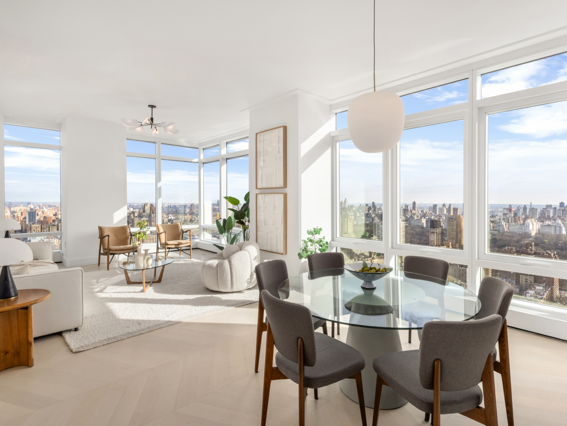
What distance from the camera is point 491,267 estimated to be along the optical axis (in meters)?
3.35

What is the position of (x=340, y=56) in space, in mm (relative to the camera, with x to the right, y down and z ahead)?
(628, -1721, 3391)

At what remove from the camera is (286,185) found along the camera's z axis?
4703mm

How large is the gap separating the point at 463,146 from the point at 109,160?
6.33 m

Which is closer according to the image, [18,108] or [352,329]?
[352,329]

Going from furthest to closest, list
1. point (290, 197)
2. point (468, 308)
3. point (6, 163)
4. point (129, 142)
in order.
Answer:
1. point (129, 142)
2. point (6, 163)
3. point (290, 197)
4. point (468, 308)

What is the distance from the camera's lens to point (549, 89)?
2.98 metres

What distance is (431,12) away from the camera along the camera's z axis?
2.60 m

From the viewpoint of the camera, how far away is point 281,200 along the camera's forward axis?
4.71 metres

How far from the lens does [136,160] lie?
24.0 ft

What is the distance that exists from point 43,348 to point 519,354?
422 cm

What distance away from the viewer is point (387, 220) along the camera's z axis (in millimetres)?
4238

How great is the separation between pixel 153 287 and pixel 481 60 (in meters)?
5.14

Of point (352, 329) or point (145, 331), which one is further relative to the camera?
point (145, 331)

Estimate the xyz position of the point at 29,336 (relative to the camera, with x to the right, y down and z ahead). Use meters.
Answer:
(-2.08, 1.01, 2.51)

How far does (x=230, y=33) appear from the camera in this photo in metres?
2.93

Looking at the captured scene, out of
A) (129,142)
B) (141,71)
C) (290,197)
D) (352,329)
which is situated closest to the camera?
(352,329)

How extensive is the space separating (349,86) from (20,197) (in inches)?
252

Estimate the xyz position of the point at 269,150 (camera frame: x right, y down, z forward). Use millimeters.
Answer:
(-225, -1000, 4941)

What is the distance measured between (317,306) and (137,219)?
6.43 meters

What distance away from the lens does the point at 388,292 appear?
7.11ft

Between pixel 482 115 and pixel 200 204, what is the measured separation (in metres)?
6.68

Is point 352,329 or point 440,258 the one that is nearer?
point 352,329
